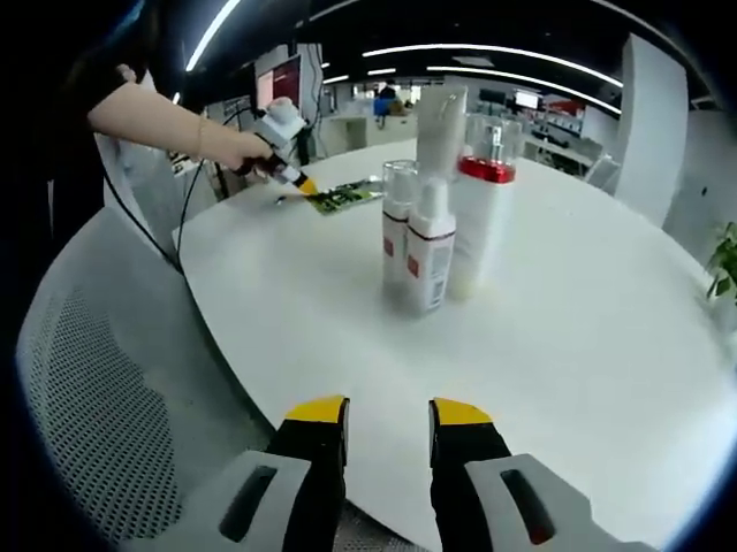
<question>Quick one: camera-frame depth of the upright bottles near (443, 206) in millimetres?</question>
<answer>150 mm</answer>
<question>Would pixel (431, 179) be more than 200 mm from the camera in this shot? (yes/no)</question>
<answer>no</answer>
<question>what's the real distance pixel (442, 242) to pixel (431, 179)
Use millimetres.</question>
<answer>43 mm</answer>
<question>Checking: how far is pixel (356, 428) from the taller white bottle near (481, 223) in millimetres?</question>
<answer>173 mm</answer>
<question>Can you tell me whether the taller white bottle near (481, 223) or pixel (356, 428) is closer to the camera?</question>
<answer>pixel (356, 428)</answer>
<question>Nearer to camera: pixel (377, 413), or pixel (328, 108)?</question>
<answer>pixel (377, 413)</answer>
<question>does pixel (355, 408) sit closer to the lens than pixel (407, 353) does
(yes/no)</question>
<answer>yes</answer>
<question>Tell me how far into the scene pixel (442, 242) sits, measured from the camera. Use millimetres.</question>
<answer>162 mm</answer>
